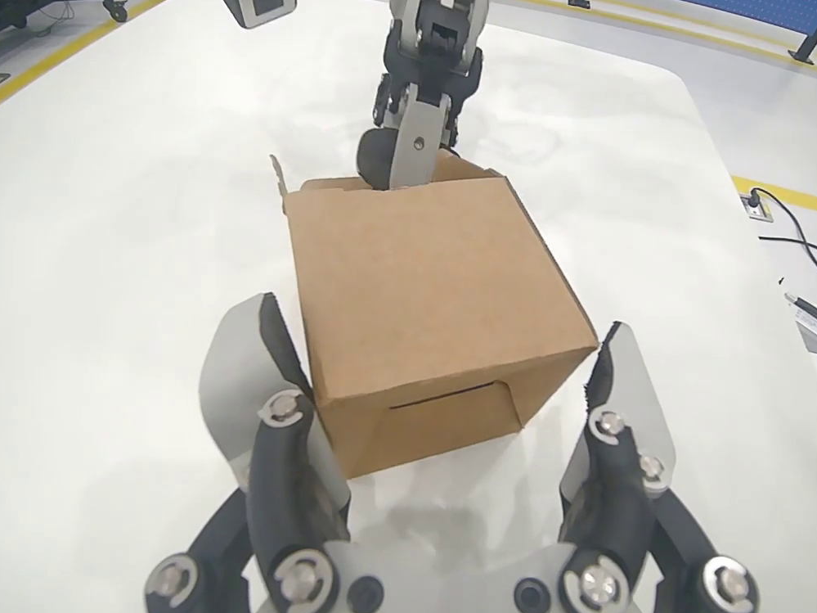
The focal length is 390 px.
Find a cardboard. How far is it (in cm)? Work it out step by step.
Pixel: (441, 318)
Opposite edges: (306, 336), (556, 266)
Size in pixels = sqrt((556 - 306)^2 + (336 - 266)^2) = 260 px
True size: about 7.3 cm
Distance = focal length * true size / size in pixels = 390 * 7.3 / 260 = 10.9 cm
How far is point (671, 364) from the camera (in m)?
0.214
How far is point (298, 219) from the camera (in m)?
0.123
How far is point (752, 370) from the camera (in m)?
0.219
